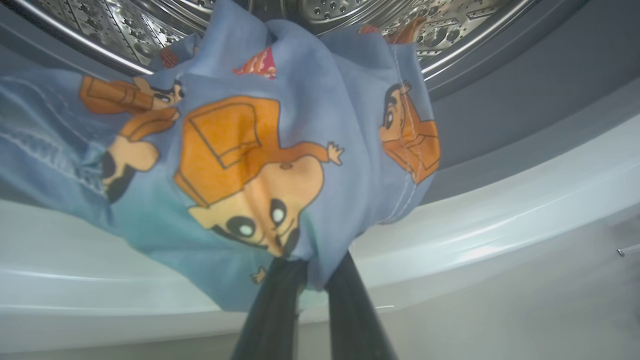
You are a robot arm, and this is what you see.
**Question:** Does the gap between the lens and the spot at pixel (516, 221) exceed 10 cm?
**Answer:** Yes

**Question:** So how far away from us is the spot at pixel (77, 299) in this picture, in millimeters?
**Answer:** The depth is 134 mm.

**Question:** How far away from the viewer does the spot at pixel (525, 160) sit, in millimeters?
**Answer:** Depth: 117 mm.

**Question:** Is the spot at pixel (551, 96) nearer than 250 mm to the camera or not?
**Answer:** Yes

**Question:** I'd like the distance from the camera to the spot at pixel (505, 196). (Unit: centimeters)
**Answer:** I'd estimate 15.4 cm.

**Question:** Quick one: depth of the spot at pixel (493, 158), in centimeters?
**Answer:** 11.3 cm.

